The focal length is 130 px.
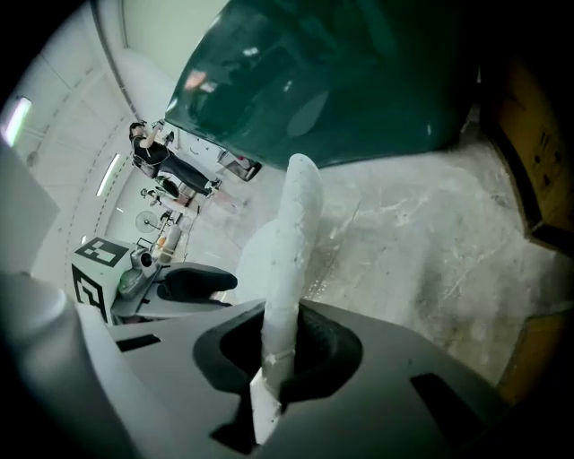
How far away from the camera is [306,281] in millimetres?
354

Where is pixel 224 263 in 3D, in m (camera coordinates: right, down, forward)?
(-0.331, 0.181, 0.683)

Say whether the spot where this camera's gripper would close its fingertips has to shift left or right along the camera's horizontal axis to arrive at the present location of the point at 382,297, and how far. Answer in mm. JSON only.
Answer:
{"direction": "right", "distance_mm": 203}

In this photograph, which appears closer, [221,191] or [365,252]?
[365,252]

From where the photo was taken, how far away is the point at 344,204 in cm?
38.6

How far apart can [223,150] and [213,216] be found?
628mm

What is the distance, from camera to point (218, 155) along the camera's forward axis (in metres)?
1.114

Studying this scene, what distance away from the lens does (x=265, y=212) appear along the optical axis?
2.118ft

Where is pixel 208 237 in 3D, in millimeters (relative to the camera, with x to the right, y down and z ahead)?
(-661, 64, 1063)

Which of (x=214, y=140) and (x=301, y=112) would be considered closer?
(x=301, y=112)

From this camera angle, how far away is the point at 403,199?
27.6 centimetres

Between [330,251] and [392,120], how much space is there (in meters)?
0.375

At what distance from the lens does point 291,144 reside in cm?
42.5

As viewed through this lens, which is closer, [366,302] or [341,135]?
[366,302]

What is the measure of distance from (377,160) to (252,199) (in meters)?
0.677

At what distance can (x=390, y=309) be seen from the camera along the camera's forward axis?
203mm

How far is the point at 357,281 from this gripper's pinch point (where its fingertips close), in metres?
0.243

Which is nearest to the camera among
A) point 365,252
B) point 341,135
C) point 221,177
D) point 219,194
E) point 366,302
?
point 366,302

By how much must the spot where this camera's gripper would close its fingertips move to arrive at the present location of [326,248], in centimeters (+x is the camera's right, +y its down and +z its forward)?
(11.7, 0.0, 25.5)

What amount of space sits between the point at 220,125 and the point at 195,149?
3.878 feet

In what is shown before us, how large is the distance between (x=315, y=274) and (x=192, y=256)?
1293mm

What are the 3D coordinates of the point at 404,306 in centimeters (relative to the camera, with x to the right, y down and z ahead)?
(22.6, 14.7, 19.0)

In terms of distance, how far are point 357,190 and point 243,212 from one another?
2.137ft

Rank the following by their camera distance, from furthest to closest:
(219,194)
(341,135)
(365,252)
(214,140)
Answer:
(219,194), (214,140), (341,135), (365,252)

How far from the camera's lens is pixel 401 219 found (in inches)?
10.40

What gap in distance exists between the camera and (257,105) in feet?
0.963

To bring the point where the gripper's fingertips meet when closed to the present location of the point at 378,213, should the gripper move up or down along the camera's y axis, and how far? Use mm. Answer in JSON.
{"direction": "up", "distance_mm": 94}
